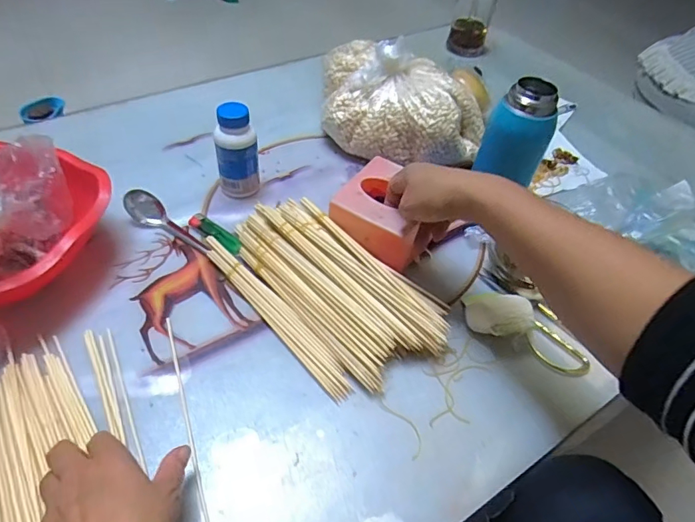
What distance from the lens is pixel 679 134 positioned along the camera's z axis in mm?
924

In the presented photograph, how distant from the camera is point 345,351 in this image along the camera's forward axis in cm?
49.9

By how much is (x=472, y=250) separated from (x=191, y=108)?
0.554 meters

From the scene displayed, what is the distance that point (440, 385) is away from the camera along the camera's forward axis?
0.501 metres

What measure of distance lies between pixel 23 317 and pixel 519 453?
21.06 inches

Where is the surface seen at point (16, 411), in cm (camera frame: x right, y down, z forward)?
(-31.1, 14.1, 43.2)

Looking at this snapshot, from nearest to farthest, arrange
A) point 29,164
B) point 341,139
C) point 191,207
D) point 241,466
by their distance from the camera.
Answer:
1. point 241,466
2. point 29,164
3. point 191,207
4. point 341,139

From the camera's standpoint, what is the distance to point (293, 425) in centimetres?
46.1

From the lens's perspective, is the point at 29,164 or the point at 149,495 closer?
the point at 149,495

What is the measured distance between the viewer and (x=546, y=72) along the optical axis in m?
0.994

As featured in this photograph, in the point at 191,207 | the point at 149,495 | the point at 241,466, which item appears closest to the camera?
the point at 149,495

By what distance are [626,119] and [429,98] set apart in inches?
20.60

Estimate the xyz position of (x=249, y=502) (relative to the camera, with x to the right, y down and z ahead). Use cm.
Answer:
(-8.6, 21.1, 40.8)

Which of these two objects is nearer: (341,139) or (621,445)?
(621,445)

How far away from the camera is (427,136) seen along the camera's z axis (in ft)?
2.246

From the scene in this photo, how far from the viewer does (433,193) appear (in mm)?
461

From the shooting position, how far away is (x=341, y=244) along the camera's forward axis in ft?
1.886

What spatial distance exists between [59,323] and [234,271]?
0.649 feet

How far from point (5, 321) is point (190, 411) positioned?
0.227 metres

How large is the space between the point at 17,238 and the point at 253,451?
37.2 centimetres

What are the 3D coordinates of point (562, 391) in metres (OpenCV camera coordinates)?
(0.231, 0.141, 0.513)

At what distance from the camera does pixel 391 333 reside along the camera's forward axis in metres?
0.503

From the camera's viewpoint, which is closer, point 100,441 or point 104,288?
point 100,441
